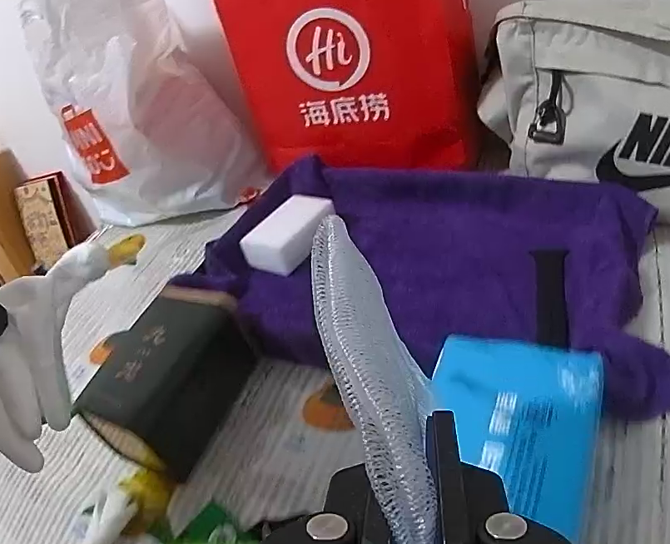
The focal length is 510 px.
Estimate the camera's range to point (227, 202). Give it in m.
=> 0.575
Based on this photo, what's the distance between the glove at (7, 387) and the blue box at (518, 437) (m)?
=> 0.260
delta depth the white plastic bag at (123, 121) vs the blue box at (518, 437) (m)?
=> 0.274
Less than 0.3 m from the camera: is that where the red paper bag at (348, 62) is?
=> No
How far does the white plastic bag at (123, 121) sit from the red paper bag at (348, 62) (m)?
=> 0.236
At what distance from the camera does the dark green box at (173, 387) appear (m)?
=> 0.301
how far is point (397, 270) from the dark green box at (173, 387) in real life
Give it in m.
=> 0.204
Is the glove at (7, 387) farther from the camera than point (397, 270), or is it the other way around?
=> point (397, 270)
